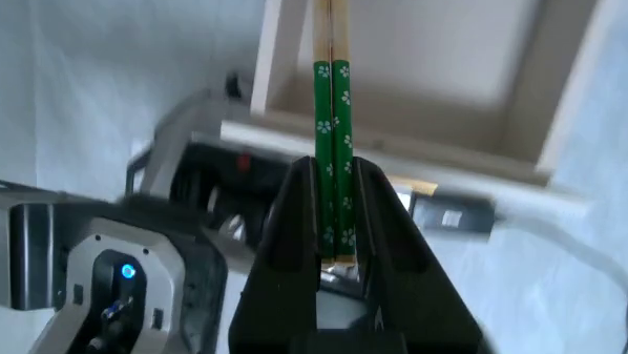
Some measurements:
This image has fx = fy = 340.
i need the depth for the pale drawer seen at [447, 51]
0.476 m
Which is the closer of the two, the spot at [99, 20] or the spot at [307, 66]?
the spot at [307, 66]
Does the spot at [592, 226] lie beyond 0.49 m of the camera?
yes
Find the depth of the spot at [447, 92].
0.494 m
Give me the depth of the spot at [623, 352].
0.846 m
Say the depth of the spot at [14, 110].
0.961 m
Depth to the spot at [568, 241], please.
0.816 m
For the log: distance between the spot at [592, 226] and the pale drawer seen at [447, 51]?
0.635 m
